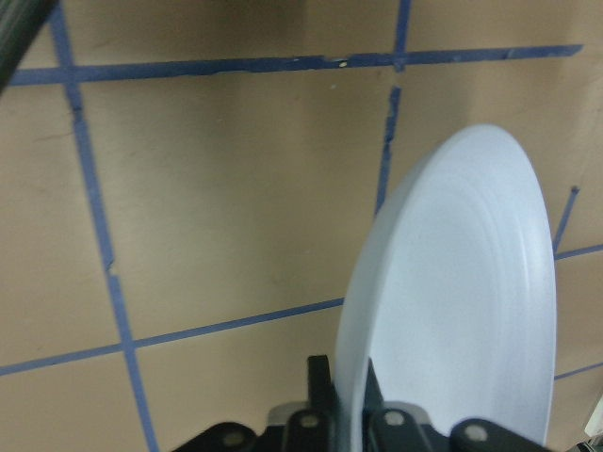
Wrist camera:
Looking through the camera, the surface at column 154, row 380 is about 41 cm away.
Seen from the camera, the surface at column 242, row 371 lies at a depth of 44 cm.
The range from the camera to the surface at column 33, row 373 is 36 cm.
